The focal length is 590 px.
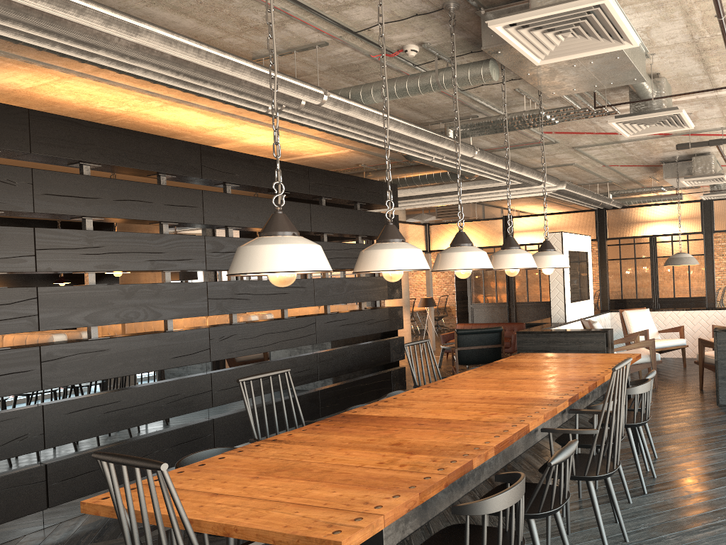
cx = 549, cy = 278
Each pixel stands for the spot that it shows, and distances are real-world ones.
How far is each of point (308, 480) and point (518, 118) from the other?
12.2 feet

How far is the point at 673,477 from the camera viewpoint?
427 centimetres

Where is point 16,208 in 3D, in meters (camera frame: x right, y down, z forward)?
(-3.39, -0.45, 3.75)

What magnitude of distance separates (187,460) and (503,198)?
22.2ft

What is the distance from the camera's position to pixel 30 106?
487cm

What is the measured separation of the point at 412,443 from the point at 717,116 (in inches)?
196

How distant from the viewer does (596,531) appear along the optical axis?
3431 mm

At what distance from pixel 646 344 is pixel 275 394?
4.28m

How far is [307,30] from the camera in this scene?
145 inches

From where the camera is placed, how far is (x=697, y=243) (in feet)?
38.2

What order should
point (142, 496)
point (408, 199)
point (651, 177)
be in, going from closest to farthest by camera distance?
point (142, 496) → point (408, 199) → point (651, 177)

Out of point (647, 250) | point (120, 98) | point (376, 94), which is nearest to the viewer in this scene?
point (376, 94)

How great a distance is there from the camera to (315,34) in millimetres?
3743

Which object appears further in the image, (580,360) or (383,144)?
(383,144)

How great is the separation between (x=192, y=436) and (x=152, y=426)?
323 mm

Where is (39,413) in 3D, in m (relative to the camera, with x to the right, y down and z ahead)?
(-3.31, 0.87, 3.82)

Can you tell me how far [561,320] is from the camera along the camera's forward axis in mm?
8360

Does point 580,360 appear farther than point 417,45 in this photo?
Yes

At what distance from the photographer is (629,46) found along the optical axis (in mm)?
3173

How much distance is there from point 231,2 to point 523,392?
278 centimetres

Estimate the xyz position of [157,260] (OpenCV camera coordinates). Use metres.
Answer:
(-3.05, -0.14, 4.58)

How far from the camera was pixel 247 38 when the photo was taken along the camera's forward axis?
3.76 meters
